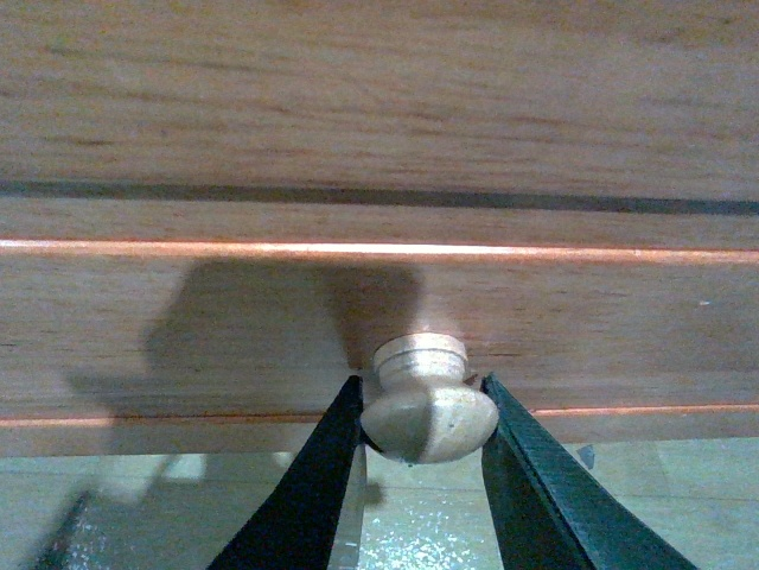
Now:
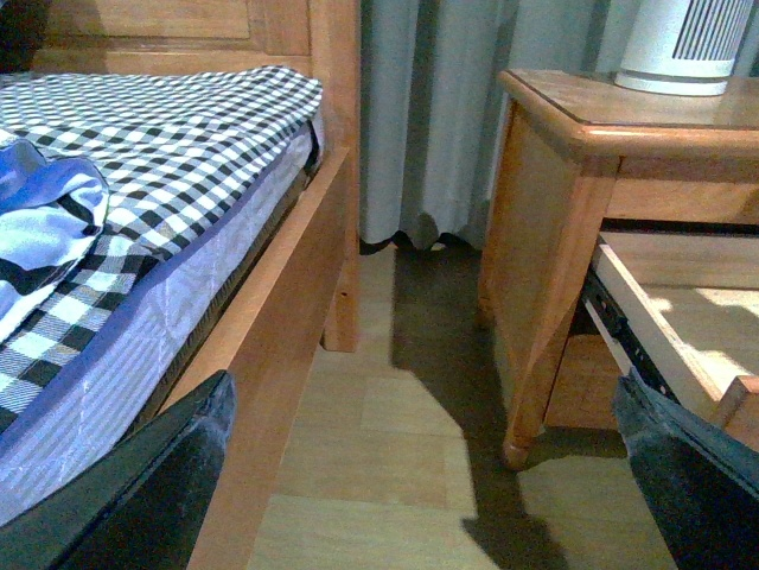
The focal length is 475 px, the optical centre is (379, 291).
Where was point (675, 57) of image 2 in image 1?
out of view
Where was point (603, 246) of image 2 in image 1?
out of view
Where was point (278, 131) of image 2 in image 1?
out of view
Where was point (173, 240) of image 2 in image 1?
out of view
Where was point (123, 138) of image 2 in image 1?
out of view
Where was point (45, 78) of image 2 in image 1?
out of view
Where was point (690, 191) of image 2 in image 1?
out of view
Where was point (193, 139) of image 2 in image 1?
out of view
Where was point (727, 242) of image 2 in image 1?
out of view
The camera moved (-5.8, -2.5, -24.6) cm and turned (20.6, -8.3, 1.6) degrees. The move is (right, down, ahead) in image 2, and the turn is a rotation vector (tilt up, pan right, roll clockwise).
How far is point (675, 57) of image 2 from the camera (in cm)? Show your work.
Match in image 1: out of view, so can't triangulate
Depth by eye ≈ 55.0 cm
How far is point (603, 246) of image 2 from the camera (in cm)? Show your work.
Match in image 1: out of view, so can't triangulate
Depth by eye ≈ 46.0 cm
